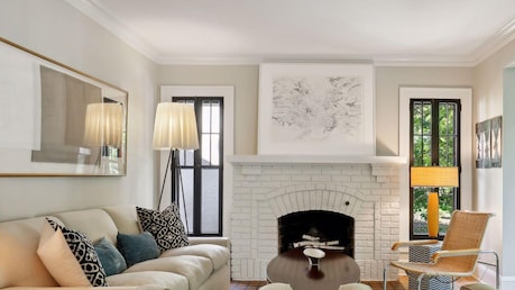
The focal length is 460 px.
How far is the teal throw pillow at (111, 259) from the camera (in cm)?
322.3
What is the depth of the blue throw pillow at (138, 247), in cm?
371.9
